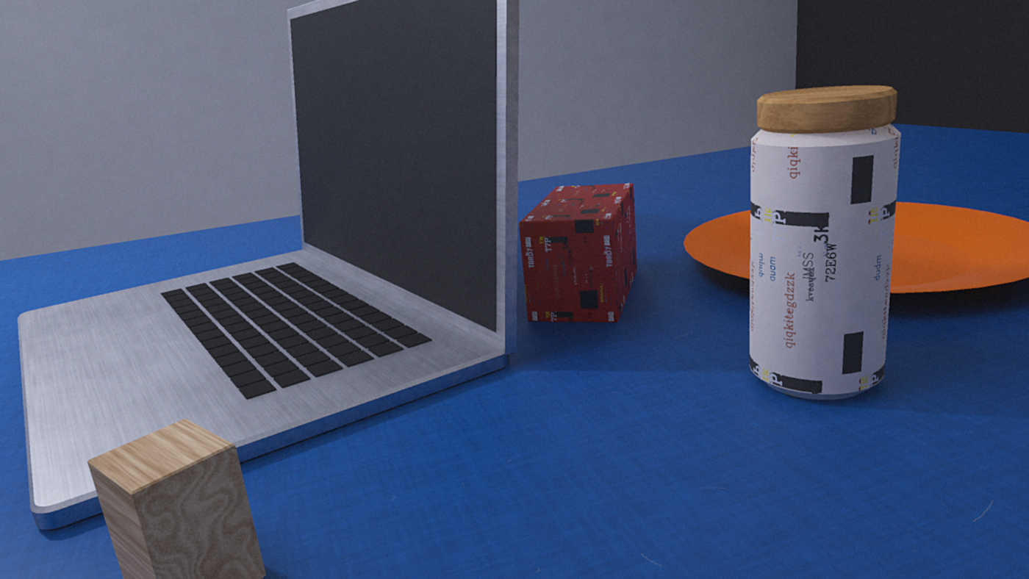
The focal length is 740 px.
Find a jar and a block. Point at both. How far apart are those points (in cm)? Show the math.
Jar: pixel (822, 238), depth ~ 32.6 cm
Block: pixel (178, 506), depth ~ 23.9 cm
Offset across the image ~ 26.3 cm
Depth offset = 32.6 - 23.9 = 8.7 cm
Distance = sqrt(offset across the image**2 + depth offset**2) = sqrt(26.3**2 + 8.7**2) = 27.7 cm
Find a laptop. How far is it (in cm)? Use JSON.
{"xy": [358, 281], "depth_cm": 58.3}
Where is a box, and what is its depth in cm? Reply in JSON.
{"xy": [579, 253], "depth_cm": 46.9}
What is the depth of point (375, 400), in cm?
38.0
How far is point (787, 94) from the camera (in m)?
0.341
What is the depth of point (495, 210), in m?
0.408
